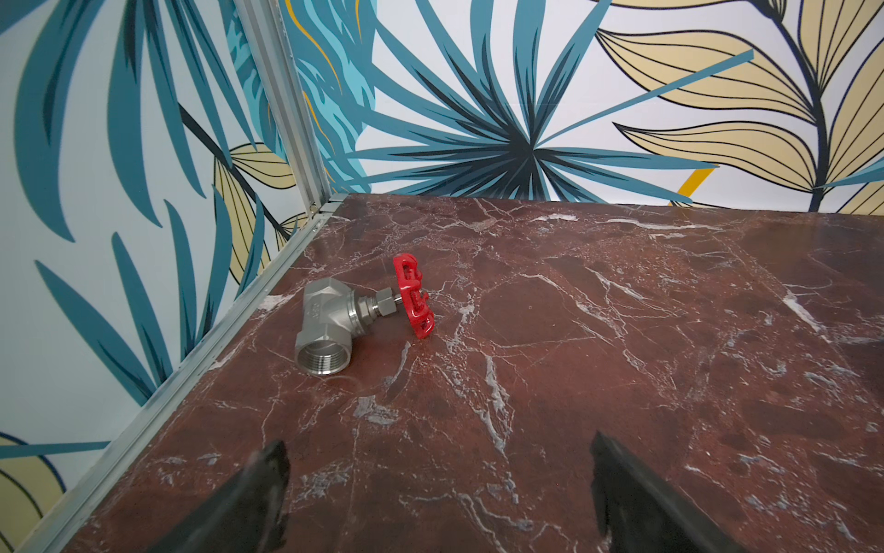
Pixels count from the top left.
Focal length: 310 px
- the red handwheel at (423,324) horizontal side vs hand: left
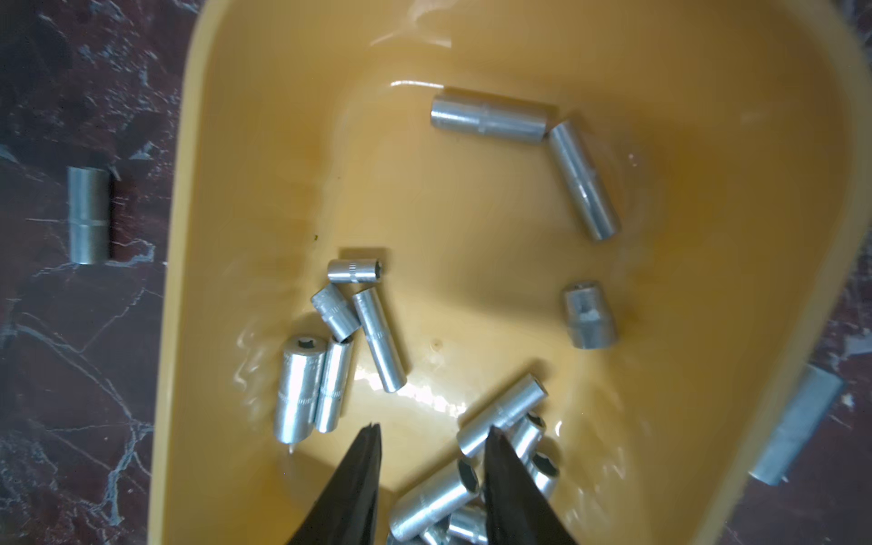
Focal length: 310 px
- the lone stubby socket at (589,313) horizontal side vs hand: right
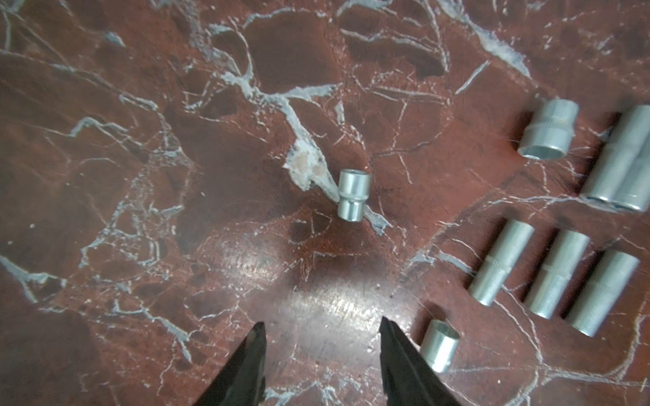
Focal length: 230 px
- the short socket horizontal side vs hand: right
